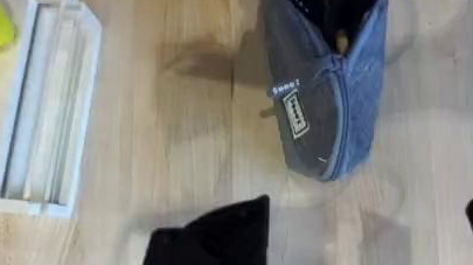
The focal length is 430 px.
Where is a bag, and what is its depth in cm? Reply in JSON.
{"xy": [326, 91], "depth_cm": 30.0}
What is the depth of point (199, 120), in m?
0.392
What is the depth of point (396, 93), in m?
0.399
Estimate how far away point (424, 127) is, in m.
0.394
